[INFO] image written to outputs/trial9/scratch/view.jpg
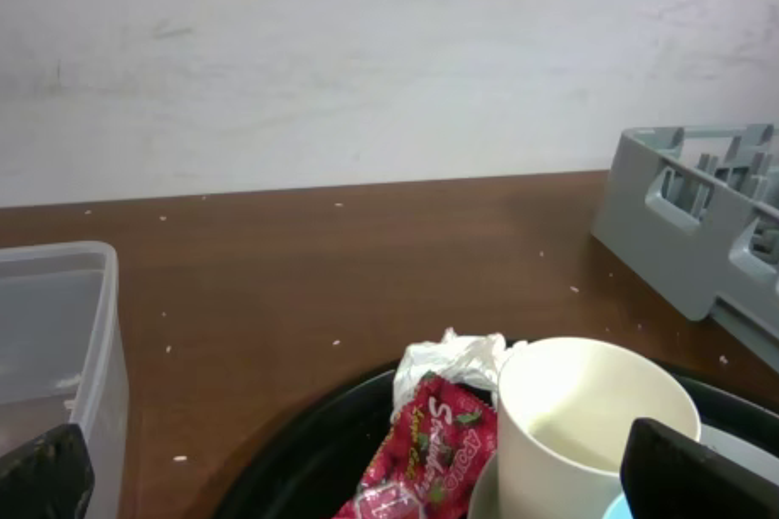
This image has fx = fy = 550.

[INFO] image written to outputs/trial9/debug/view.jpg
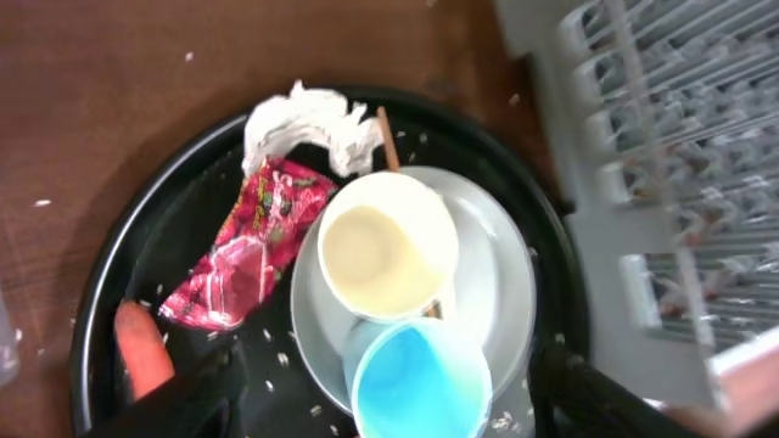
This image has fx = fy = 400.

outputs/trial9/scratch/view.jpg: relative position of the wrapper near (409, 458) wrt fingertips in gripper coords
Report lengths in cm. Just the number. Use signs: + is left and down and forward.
(-2.5, 14.3, 13.6)
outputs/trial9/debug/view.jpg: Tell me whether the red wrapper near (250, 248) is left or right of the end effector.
left
